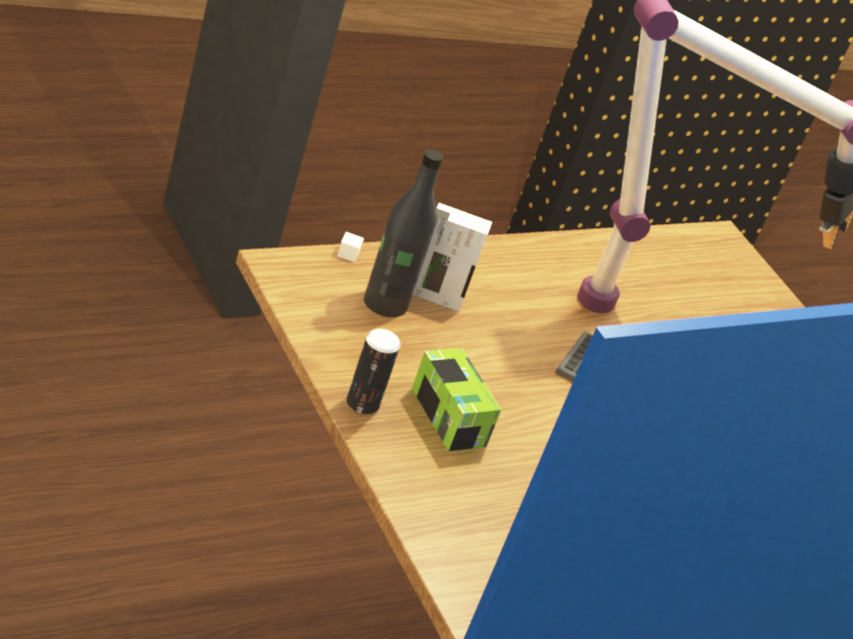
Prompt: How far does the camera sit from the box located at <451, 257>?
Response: The depth is 2.85 meters.

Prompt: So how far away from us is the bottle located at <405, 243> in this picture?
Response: It's roughly 2.76 meters from the lens.

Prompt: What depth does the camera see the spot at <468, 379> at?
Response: Estimated at 2.65 meters.

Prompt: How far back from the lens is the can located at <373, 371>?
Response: Maybe 2.58 meters.

